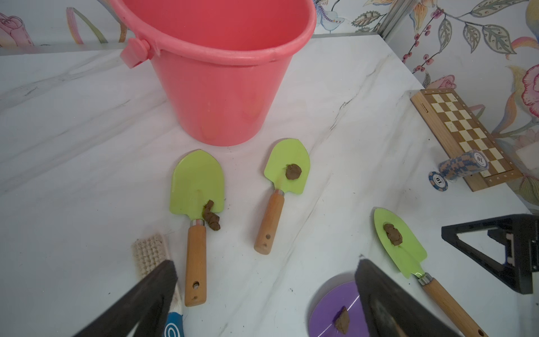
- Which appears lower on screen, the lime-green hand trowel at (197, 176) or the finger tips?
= The finger tips.
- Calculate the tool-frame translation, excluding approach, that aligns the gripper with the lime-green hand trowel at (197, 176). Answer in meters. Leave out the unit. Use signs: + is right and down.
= (-0.104, 0.054)
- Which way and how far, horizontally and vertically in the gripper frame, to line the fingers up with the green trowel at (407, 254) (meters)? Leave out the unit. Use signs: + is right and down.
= (0.221, 0.165)
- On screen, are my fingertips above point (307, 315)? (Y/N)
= Y.
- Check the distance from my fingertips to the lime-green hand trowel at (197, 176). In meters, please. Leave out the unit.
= 0.217
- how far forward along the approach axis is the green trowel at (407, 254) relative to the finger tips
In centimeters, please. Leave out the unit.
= 14.3
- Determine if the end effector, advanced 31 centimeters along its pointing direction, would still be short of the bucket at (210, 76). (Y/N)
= N.
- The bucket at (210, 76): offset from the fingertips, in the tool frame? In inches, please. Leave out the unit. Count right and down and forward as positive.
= (-2.0, -3.0, 4.9)
